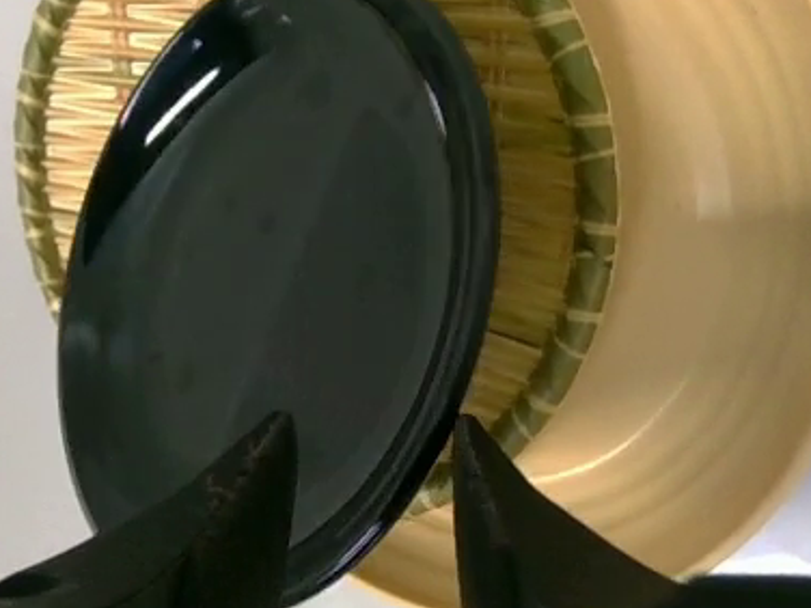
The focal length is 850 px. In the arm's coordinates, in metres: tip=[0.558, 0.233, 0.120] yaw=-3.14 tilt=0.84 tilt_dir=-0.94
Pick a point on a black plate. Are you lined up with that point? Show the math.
Black plate: at (283, 253)
Where the gripper would land, going straight down: (390, 423)
Error right in the picture ≈ -0.037 m
Error up in the picture ≈ 0.026 m
Picture right, in the arm's axes = (cos(yaw), sin(yaw)) = (cos(-3.14), sin(-3.14)) = (-1.000, -0.002)
Picture up, in the arm's axes = (-sin(yaw), cos(yaw)) = (0.002, -1.000)
Move = error right * picture right + error up * picture up = -0.037 * (-1.000, -0.002) + 0.026 * (0.002, -1.000) = (0.037, -0.026) m
Target = tip + move = (0.558, 0.233) + (0.037, -0.026) = (0.595, 0.207) m
Distance to move = sqrt(0.037^2 + (-0.026)^2) = 0.045 m
Lined up (within 0.02 m)? 0.045 >= 0.02, so no
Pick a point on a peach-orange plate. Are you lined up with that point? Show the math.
Peach-orange plate: at (699, 406)
Where the gripper would land, going straight down: (390, 423)
Error right in the picture ≈ 0.040 m
Error up in the picture ≈ -0.006 m
Picture right, in the arm's axes = (cos(yaw), sin(yaw)) = (cos(-3.14), sin(-3.14)) = (-1.000, -0.002)
Picture up, in the arm's axes = (-sin(yaw), cos(yaw)) = (0.002, -1.000)
Move = error right * picture right + error up * picture up = 0.040 * (-1.000, -0.002) + (-0.006) * (0.002, -1.000) = (-0.040, 0.006) m
Target = tip + move = (0.558, 0.233) + (-0.040, 0.006) = (0.518, 0.239) m
Distance to move = sqrt((-0.040)^2 + 0.006^2) = 0.040 m
Lined up (within 0.02 m)? 0.040 >= 0.02, so no
